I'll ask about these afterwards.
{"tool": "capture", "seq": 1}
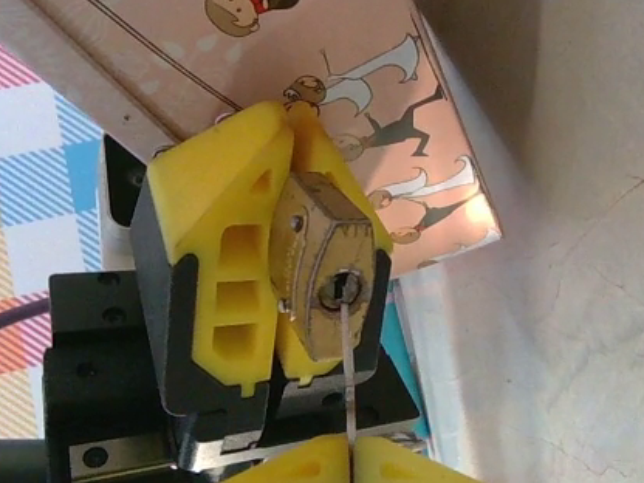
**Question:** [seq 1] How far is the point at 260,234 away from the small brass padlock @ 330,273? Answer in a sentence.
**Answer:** The straight-line distance between the point at 260,234 and the small brass padlock @ 330,273 is 2.7 cm.

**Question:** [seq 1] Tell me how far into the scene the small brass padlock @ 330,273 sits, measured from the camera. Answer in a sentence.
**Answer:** From the lens, the small brass padlock @ 330,273 is about 11.0 cm away.

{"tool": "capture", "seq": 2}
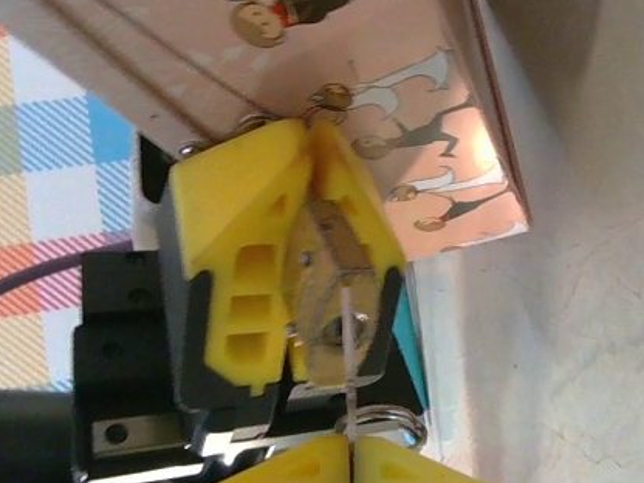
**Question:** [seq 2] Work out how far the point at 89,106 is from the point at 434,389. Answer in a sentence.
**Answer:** From the point at 89,106 to the point at 434,389 it is 55.0 cm.

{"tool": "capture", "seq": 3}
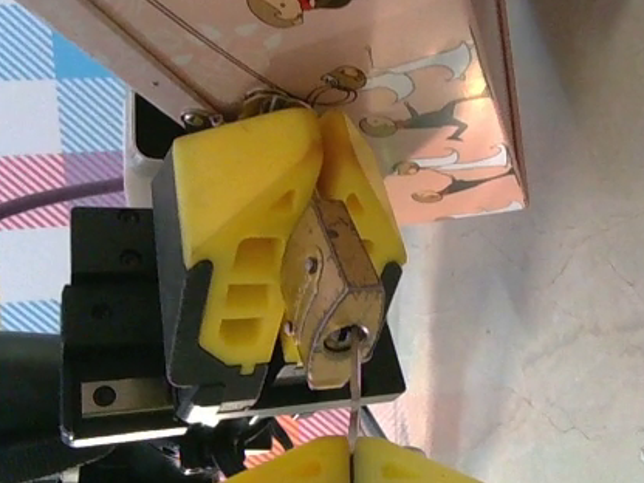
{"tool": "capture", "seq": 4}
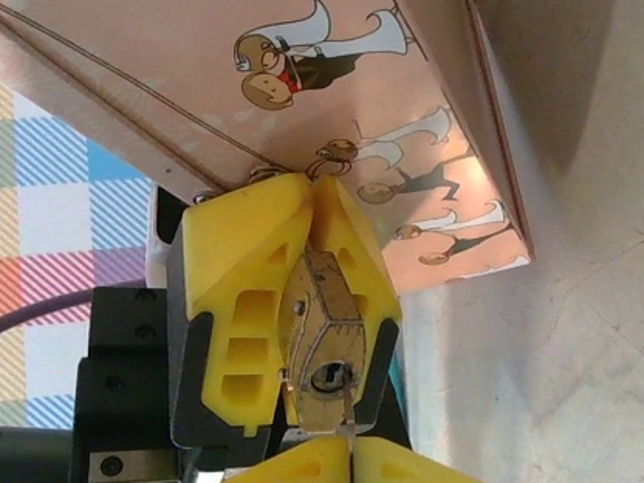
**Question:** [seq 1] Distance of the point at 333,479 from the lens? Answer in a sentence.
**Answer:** Looking through the camera, the point at 333,479 is about 7.6 cm away.

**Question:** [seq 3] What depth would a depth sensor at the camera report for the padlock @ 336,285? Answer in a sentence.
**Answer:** The distance between the lens and the padlock @ 336,285 is 11.4 cm.

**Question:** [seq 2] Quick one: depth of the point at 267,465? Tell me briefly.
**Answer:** The point at 267,465 sits 8.1 cm from the camera.

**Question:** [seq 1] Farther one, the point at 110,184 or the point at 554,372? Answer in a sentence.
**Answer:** When the point at 110,184 and the point at 554,372 are compared by camera distance, the farther is the point at 554,372.

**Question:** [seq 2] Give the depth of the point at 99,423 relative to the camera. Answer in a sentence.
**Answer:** The range from the camera to the point at 99,423 is 20.0 cm.

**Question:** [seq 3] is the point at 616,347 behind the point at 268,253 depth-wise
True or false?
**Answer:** true

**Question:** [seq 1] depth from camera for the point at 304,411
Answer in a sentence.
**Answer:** The distance between the lens and the point at 304,411 is 16.4 cm.

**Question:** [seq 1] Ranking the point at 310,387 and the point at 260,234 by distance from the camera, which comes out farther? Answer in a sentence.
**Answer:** Between the point at 310,387 and the point at 260,234, the greater distance from the camera belongs to the point at 310,387.

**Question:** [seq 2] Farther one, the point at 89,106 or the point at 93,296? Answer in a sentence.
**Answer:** Checking the point at 89,106 against the point at 93,296, the farther from the camera turns out to be the point at 89,106.

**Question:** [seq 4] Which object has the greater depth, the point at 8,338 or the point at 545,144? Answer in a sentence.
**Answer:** Comparing the point at 545,144 and the point at 8,338, the more distant object is the point at 8,338.

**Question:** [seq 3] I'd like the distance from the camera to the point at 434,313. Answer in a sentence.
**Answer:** The range from the camera to the point at 434,313 is 44.2 cm.

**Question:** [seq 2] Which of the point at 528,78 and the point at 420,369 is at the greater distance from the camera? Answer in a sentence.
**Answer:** Ranking the point at 528,78 and the point at 420,369 by depth, the farther comes out as the point at 420,369.

